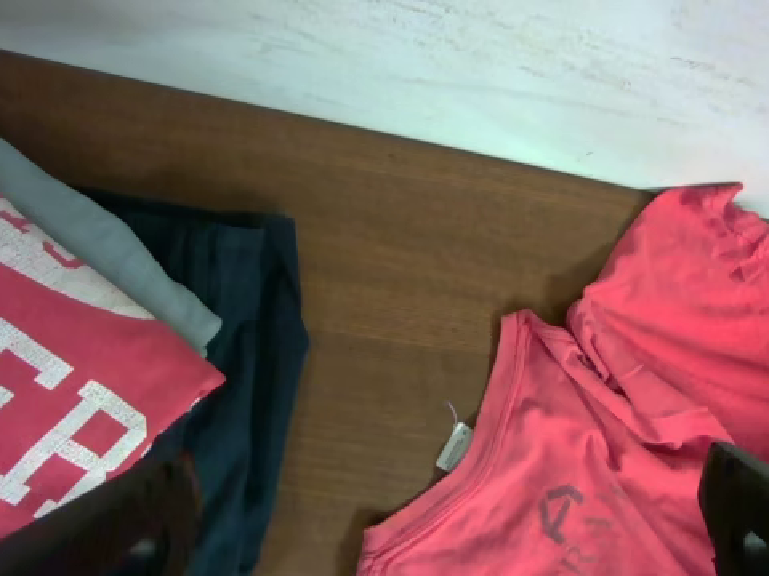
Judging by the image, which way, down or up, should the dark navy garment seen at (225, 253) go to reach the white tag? down
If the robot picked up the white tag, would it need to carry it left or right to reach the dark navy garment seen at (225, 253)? left
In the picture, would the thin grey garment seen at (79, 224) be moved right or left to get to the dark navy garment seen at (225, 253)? right
